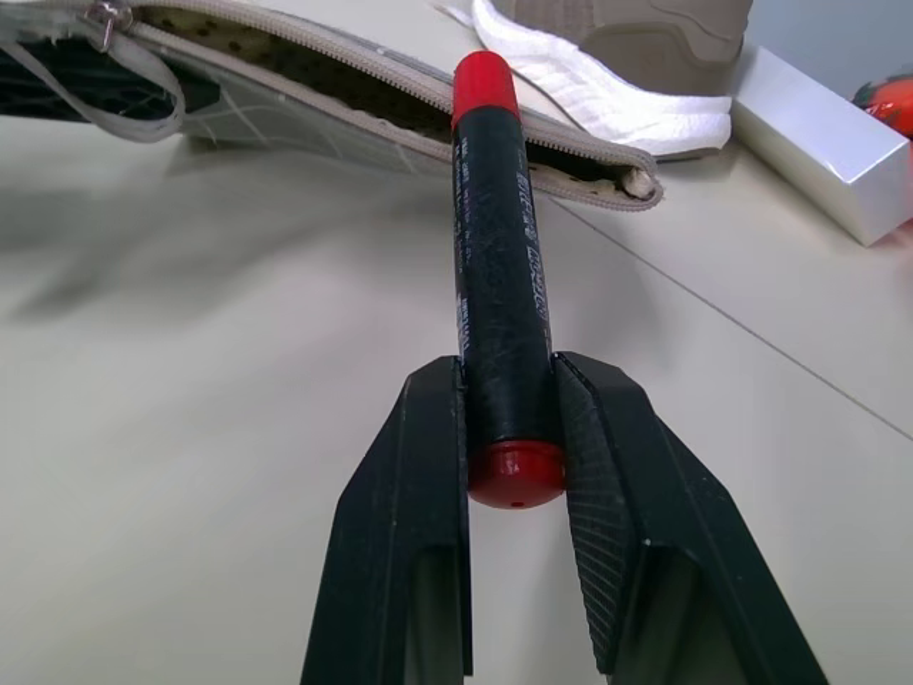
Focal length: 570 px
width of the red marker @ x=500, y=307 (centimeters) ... 1.7
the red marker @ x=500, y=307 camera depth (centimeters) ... 10.2
